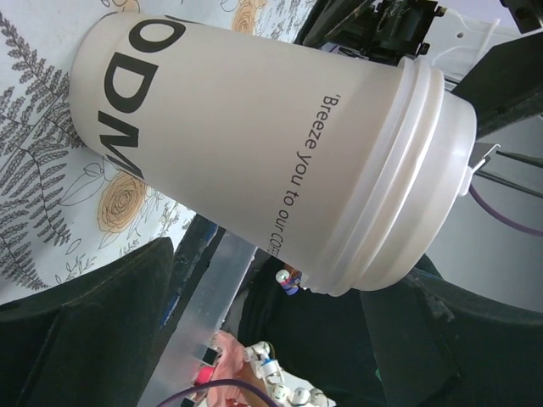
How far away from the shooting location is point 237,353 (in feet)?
3.19

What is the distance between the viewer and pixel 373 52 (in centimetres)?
44.6

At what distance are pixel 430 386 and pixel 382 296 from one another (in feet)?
0.11

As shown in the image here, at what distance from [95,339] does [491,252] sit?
9.031 feet

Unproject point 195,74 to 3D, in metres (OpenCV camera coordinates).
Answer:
(-0.021, -0.041, 0.102)

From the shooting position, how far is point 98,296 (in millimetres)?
85

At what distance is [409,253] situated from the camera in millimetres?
93

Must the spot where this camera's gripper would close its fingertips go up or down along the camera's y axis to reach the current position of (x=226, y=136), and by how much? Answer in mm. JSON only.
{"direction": "up", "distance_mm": 38}

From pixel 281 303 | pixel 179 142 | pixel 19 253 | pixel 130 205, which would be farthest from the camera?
pixel 281 303

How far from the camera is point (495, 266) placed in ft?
7.46

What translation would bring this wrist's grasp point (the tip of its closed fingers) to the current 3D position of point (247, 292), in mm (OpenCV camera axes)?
(-59, 280, 1001)

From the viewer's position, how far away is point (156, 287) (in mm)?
130

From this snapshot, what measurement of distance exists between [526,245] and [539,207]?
0.30 meters

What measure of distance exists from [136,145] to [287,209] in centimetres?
5.7

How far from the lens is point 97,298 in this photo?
8.5 centimetres

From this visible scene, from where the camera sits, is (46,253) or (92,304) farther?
(46,253)

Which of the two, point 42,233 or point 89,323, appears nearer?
point 89,323

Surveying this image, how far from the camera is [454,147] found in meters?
0.09

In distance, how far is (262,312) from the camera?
111.0 cm

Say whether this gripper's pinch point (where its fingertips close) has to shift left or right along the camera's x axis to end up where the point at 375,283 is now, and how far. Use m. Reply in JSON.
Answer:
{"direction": "right", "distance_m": 0.035}

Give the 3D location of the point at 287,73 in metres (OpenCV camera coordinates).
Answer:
(0.006, -0.038, 0.095)

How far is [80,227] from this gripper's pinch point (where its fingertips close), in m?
0.08

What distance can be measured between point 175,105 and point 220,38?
0.03 metres

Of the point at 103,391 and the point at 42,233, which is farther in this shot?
the point at 42,233

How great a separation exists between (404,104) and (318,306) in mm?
1053

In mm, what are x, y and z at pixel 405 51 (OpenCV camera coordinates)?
(177, -196, 416)

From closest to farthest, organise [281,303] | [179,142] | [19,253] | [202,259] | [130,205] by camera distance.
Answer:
1. [179,142]
2. [19,253]
3. [130,205]
4. [202,259]
5. [281,303]
